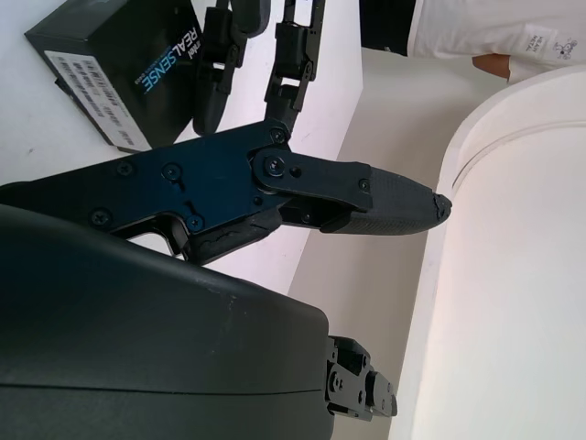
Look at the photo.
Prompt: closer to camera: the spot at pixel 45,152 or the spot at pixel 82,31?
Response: The spot at pixel 82,31

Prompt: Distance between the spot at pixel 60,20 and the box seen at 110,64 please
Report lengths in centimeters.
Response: ~3.7 centimetres

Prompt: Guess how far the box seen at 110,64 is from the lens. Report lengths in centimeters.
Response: ~19.9 centimetres

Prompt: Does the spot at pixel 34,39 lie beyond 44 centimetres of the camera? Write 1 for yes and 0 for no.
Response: 0

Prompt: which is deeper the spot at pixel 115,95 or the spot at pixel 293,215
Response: The spot at pixel 115,95

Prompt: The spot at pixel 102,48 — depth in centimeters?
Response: ~19.3 centimetres

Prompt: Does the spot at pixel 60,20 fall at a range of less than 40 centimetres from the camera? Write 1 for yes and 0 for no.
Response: 1

